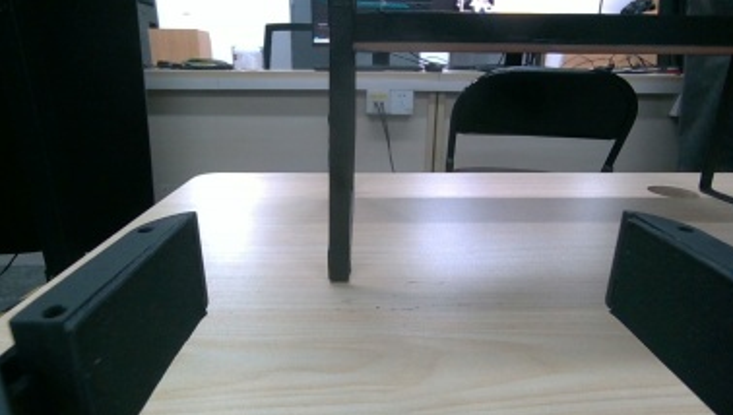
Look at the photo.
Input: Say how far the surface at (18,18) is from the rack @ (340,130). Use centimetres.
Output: roughly 138.8 centimetres
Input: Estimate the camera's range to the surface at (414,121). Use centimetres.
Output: Looks like 148.1 centimetres.
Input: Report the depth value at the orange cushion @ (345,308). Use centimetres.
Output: I don't see the orange cushion anywhere in the frame.
